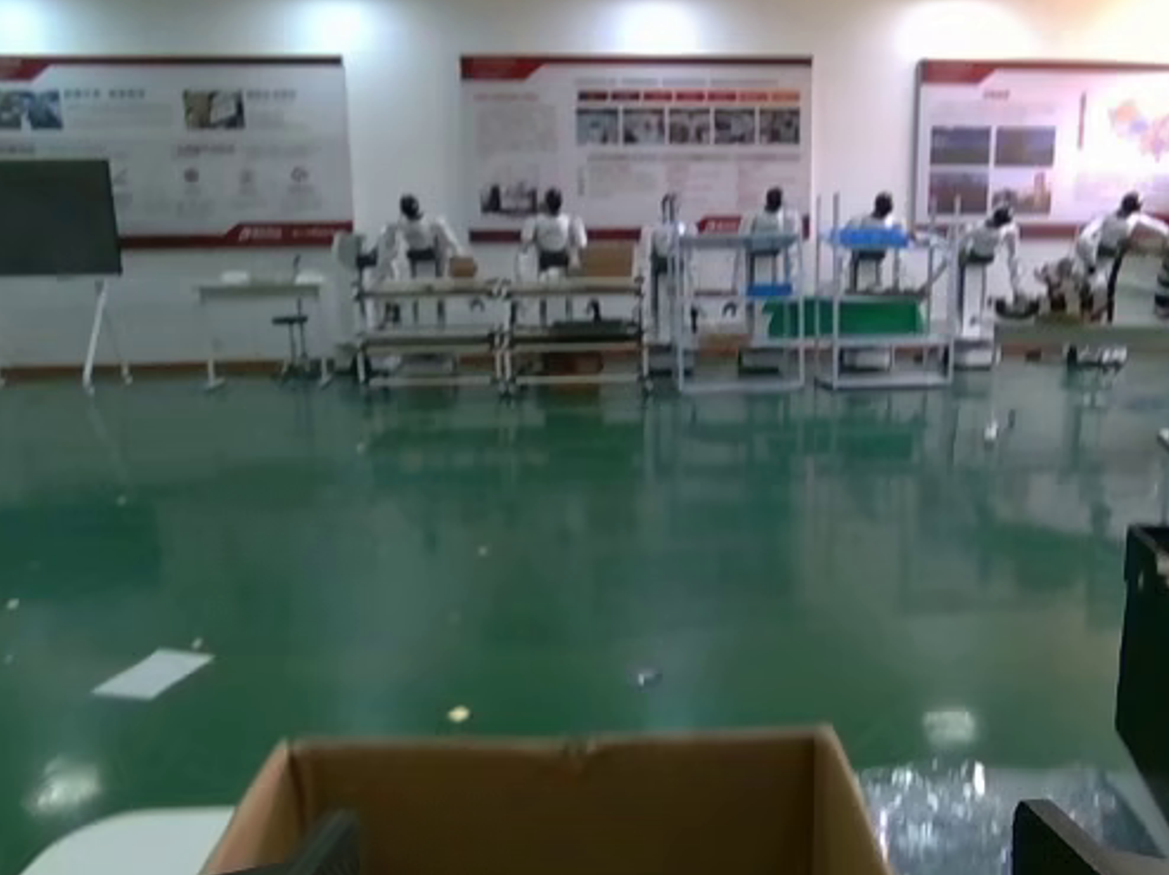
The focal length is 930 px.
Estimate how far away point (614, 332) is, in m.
7.31
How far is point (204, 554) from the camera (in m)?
3.63
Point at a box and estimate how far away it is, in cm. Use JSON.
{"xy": [597, 871], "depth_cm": 42.3}
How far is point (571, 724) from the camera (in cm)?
240.6
